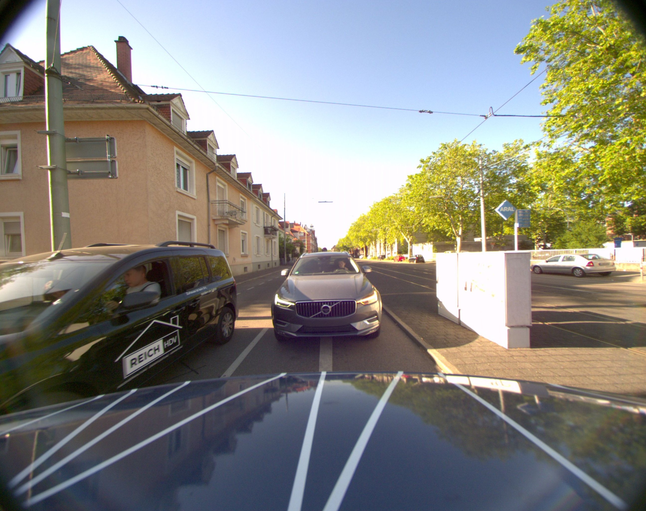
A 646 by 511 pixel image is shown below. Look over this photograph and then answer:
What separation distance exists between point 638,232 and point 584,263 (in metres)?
49.4

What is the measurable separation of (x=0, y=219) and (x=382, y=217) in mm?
42414

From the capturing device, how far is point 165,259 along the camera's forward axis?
3.16 m

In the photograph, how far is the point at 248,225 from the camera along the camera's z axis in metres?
21.3

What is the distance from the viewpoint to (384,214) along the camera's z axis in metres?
44.3

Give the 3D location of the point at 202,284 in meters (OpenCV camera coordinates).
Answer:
(-1.98, 0.43, 3.68)

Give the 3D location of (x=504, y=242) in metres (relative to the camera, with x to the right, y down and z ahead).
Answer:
(32.33, -2.83, 40.68)

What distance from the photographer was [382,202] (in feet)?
164

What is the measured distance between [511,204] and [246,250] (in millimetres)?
27154

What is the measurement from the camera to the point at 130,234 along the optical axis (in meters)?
9.23

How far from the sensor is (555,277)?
15.1m

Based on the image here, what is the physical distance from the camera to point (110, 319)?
2057 millimetres

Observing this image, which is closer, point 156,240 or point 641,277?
point 156,240

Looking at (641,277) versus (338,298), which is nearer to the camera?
(338,298)

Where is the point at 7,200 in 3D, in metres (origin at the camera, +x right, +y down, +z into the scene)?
(-12.85, -2.31, 9.20)

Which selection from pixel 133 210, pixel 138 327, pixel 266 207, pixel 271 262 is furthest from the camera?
pixel 271 262

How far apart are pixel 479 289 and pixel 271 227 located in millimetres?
24921

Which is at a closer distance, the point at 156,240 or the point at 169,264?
the point at 169,264

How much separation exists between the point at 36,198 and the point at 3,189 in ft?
4.56

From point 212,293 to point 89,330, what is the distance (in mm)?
1931

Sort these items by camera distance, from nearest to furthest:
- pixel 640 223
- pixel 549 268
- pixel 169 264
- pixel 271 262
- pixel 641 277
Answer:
pixel 169 264 < pixel 641 277 < pixel 549 268 < pixel 271 262 < pixel 640 223

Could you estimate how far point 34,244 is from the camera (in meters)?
9.26

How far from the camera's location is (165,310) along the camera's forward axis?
2.83m
